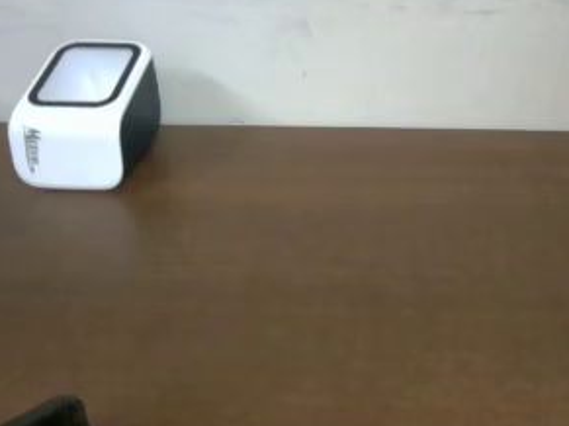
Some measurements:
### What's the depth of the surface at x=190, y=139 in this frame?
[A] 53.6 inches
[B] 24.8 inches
[B]

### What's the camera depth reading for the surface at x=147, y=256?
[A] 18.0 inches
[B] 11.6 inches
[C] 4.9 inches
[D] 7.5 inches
[A]

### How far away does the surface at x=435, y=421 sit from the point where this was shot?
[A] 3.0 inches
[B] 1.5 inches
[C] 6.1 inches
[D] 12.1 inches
[D]

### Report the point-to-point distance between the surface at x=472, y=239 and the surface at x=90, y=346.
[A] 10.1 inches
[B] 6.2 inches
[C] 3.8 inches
[A]

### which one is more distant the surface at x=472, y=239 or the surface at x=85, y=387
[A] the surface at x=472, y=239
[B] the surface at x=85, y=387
[A]

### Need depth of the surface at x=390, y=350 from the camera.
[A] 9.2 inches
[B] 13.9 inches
[B]

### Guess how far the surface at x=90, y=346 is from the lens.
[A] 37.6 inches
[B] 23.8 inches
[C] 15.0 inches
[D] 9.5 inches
[C]

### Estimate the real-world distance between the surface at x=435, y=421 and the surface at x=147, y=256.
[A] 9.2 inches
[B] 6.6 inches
[A]

